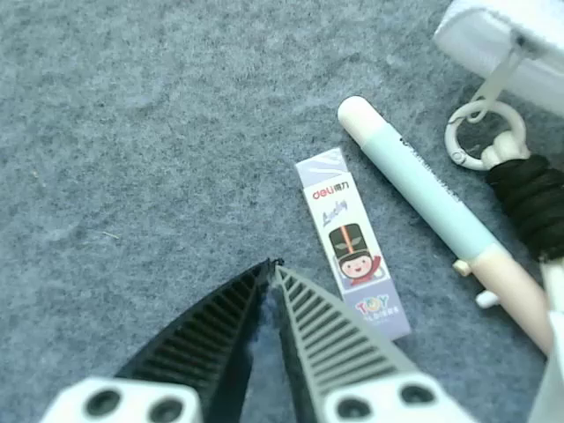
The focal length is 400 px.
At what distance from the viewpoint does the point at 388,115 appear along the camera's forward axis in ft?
0.447

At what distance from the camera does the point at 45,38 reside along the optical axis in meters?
0.156

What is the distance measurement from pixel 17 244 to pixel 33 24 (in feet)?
0.285

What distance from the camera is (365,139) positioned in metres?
0.127

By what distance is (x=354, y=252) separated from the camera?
119 mm

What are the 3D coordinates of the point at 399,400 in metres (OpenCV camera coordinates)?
(0.021, 0.034, 0.072)

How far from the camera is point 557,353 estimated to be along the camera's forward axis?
0.107 meters

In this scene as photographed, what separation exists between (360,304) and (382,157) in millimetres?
46

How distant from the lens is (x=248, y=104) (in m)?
0.143

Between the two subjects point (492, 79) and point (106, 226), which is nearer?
point (492, 79)

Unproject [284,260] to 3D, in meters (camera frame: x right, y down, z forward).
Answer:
(0.001, 0.017, 0.136)

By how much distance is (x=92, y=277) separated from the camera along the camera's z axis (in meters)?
0.145

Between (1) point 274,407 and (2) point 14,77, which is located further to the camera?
(2) point 14,77

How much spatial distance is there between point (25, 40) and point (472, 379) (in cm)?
20.4

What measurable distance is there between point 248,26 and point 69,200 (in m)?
0.092

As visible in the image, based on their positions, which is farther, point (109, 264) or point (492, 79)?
point (109, 264)

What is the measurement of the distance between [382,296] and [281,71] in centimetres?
8.4

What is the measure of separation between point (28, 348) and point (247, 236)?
0.091m

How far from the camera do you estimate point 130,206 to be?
0.477ft

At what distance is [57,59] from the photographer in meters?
0.154

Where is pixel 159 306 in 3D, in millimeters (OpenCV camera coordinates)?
(-43, 34, 141)
